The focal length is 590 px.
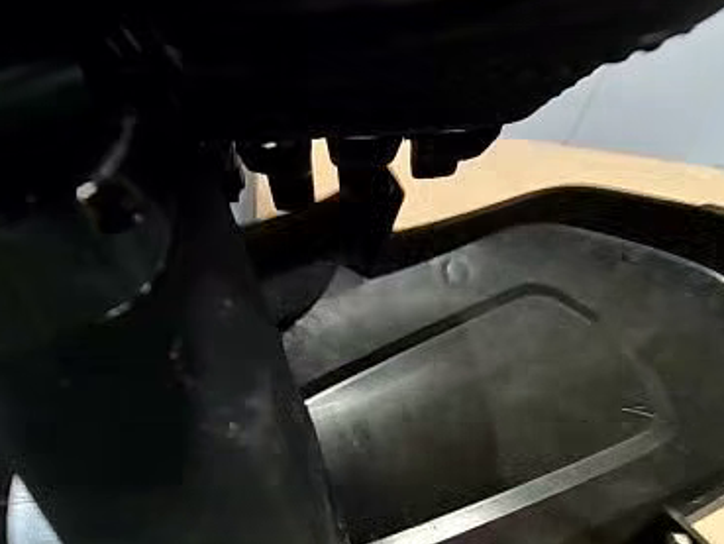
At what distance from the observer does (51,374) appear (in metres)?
0.053

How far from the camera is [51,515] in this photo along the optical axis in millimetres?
63

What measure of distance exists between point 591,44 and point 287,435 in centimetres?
5.2

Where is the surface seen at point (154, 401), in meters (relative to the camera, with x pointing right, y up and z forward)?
(-0.021, -0.013, 0.058)

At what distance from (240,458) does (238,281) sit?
0.066 ft

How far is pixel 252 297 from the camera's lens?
6.8 centimetres

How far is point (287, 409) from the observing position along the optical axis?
7.2cm

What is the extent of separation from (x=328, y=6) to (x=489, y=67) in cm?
1.8

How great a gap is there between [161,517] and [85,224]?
34 mm

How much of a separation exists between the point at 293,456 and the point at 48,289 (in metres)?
0.036

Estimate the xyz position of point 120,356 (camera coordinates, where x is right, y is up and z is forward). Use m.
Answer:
(-0.023, -0.008, 0.055)

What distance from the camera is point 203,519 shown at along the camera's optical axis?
0.065 m

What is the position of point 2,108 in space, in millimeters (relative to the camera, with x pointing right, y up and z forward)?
(-30, 14, 49)

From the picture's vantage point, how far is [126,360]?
0.055 metres

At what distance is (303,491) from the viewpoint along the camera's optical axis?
0.075m

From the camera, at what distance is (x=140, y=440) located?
58 mm

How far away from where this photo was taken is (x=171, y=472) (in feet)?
0.200
